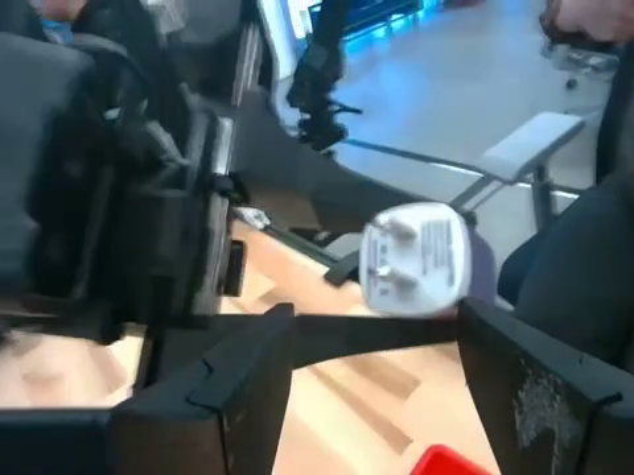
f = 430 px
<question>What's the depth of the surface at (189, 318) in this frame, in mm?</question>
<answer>128 mm</answer>
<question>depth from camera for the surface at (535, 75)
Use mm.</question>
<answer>3087 mm</answer>
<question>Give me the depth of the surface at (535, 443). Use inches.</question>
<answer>2.8 in</answer>
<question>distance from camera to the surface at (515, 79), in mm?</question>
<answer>3119 mm</answer>
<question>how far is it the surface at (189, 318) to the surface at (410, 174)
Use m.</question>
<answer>2.408 m</answer>
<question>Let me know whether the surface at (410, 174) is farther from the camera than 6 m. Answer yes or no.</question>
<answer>no</answer>
